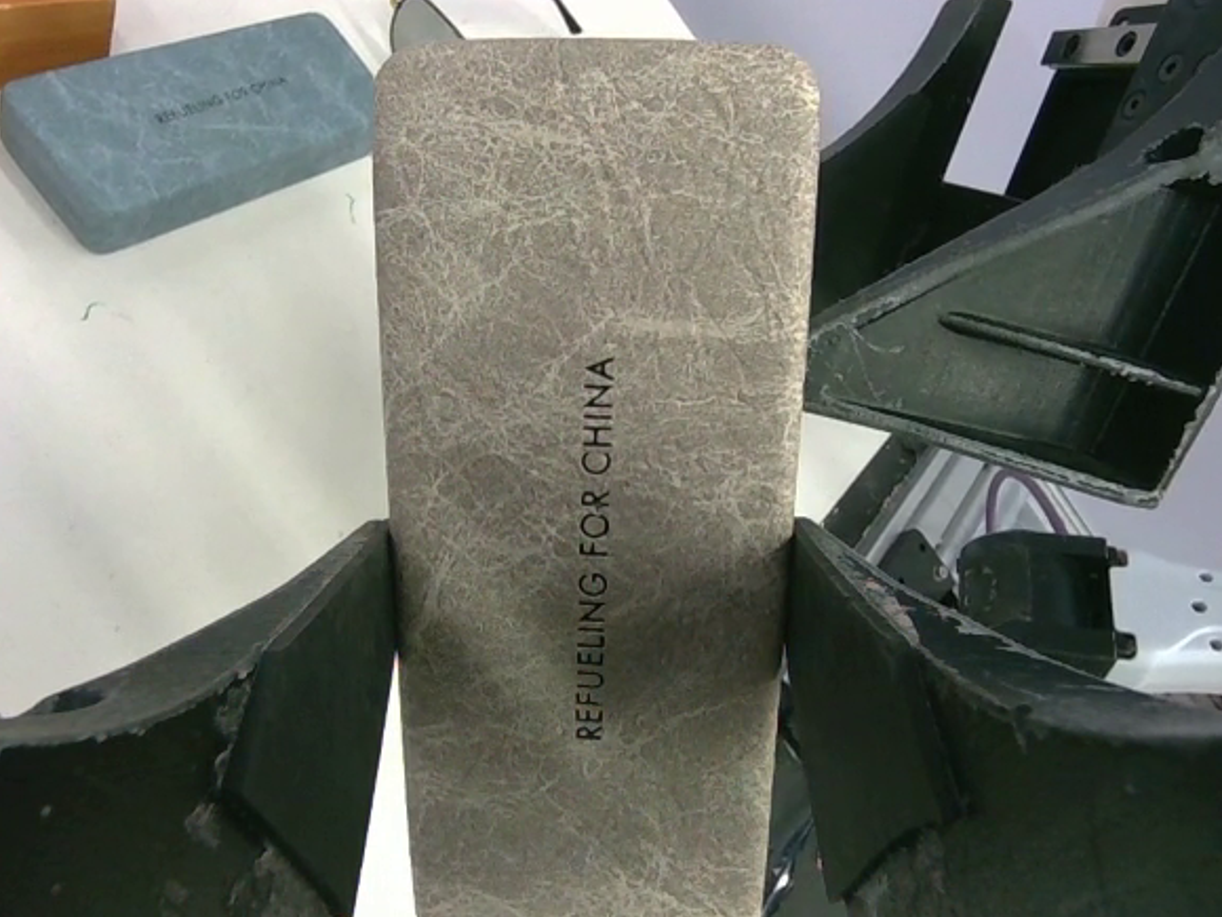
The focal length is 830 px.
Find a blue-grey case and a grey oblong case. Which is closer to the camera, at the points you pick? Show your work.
Blue-grey case: at (182, 121), depth ~ 34.8 cm
Grey oblong case: at (593, 412), depth ~ 12.2 cm
Comparison: 12.2 < 34.8
Closer: grey oblong case
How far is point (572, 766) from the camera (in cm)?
13.3
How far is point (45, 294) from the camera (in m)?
0.33
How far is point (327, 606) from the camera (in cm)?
10.1
